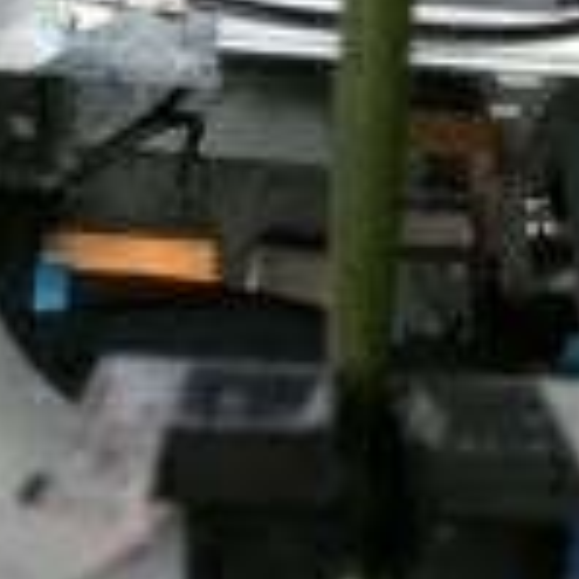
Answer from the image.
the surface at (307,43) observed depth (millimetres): 588
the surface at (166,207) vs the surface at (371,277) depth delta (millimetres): 1972
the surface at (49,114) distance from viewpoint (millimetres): 1649
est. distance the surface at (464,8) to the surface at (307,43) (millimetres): 104
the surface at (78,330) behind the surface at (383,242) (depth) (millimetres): 954
